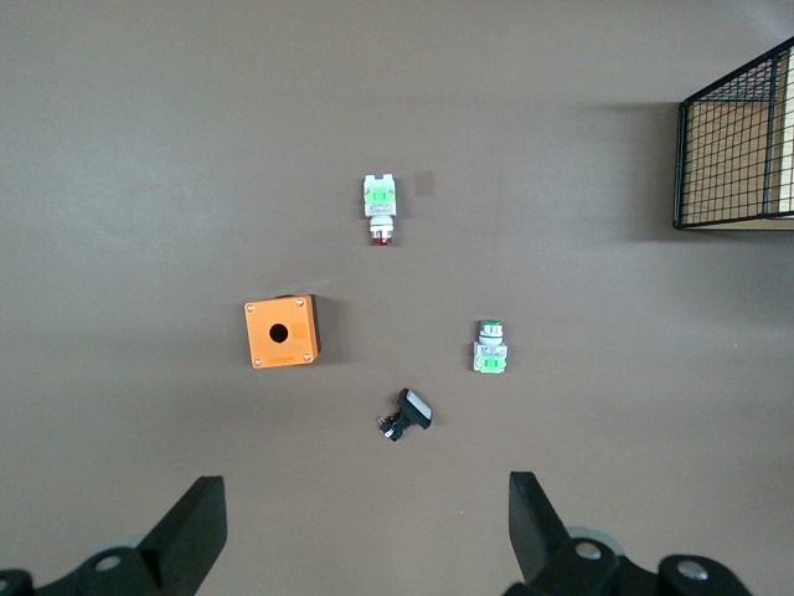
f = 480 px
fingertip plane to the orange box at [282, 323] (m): 0.39
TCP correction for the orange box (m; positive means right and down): -0.13, -0.01
